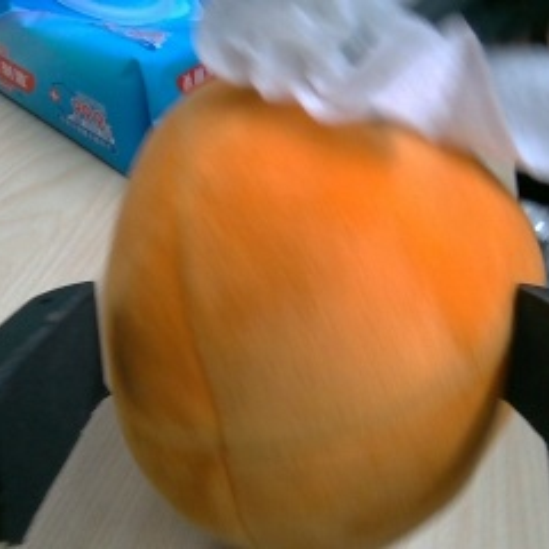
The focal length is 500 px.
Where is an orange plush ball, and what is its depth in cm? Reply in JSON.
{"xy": [323, 255], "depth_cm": 8.8}
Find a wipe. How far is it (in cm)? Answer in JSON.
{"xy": [351, 58], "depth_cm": 9.7}
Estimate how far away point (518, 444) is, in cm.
19.8
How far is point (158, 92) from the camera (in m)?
0.23
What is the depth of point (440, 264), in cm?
9.4
